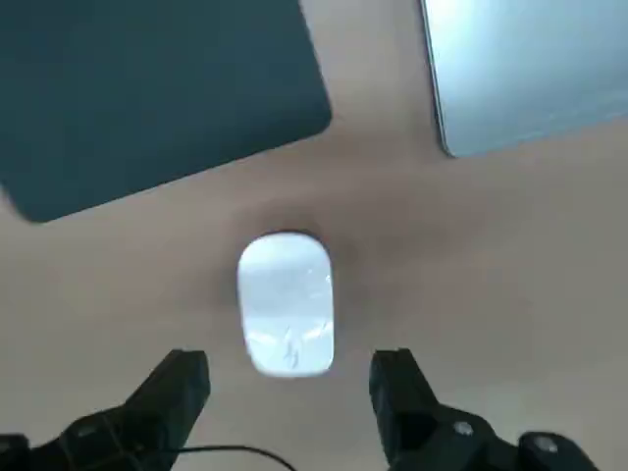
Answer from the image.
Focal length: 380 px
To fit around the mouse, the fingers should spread 5.9 cm.
